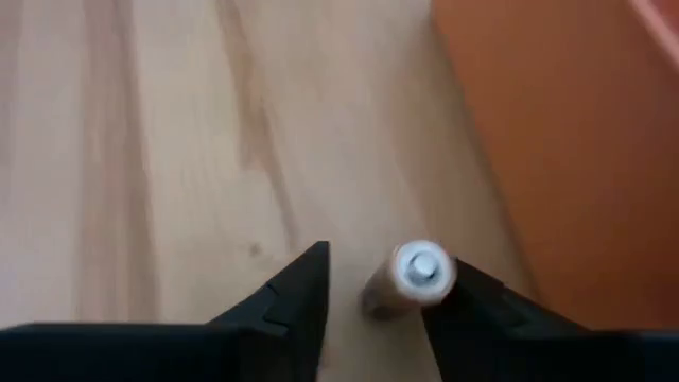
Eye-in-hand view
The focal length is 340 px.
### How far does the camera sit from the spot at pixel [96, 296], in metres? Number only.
0.107

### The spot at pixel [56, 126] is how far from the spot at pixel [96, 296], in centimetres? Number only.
7.0

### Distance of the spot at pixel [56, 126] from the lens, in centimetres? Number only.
13.1

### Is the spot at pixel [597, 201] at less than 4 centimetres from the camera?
no

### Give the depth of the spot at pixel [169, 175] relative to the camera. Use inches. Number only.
4.9

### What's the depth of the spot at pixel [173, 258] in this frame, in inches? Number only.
4.5

